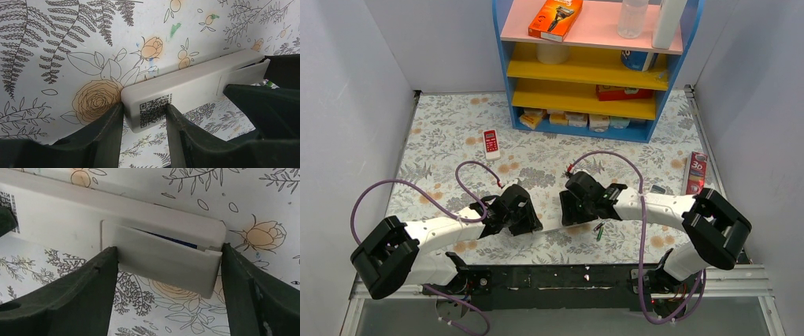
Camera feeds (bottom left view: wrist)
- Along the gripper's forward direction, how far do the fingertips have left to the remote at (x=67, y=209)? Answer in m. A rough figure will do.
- 0.02m more.
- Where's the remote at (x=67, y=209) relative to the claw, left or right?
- I'm going with left.
